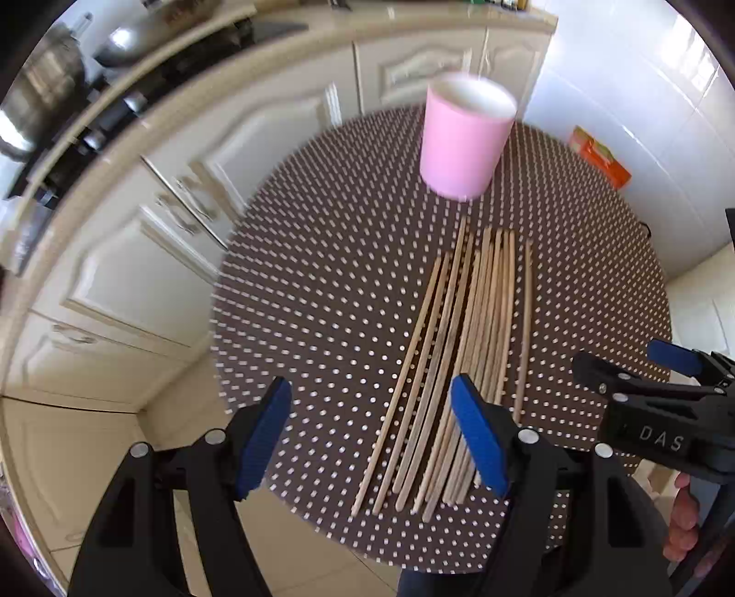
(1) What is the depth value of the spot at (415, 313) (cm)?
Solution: 23.5
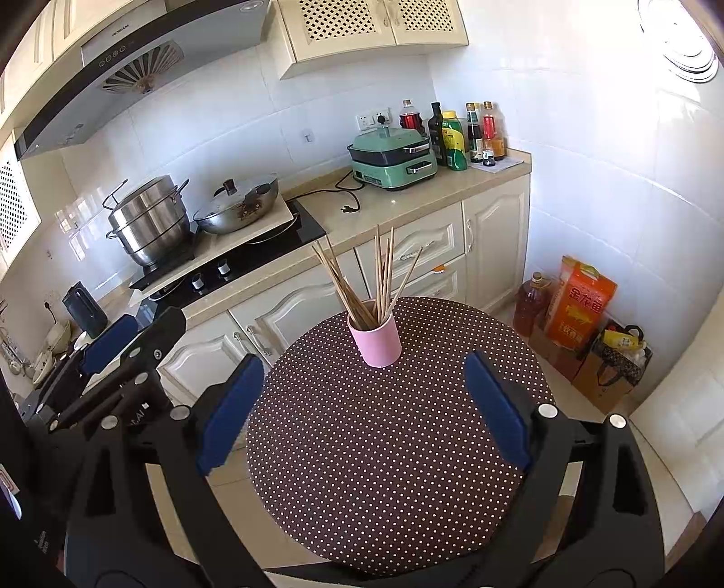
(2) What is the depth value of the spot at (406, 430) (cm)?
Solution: 40.9
